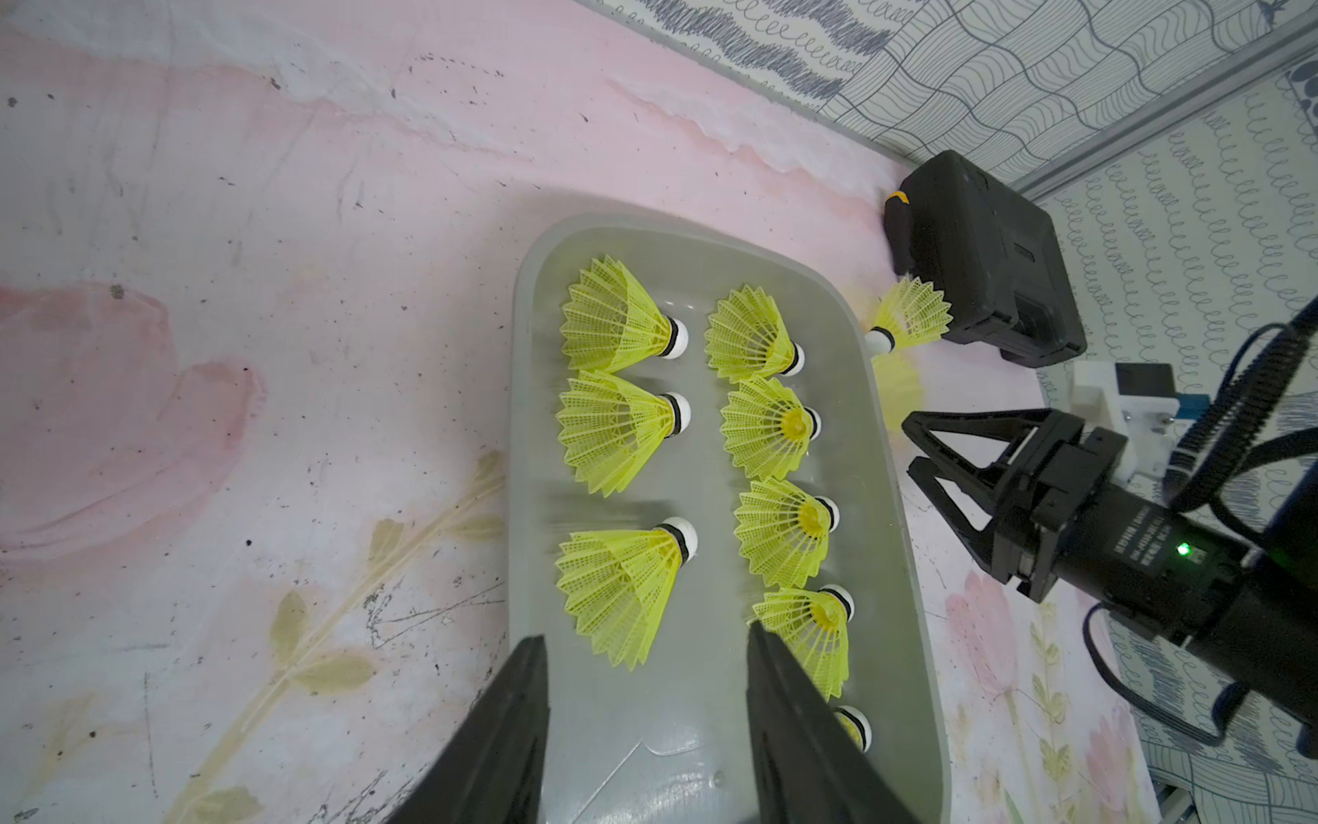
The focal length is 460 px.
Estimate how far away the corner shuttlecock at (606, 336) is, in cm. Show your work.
True span ≈ 5.9 cm
Endpoints: (574, 369), (648, 295)
Span in the image = sqrt((648 - 574)^2 + (369 - 295)^2) = 105 px
Depth = focal length * true span / span in the image = 460 * 5.9 / 105 = 25.8 cm
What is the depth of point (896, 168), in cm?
55.7
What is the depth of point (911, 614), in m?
0.295
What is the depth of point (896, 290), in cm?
43.7
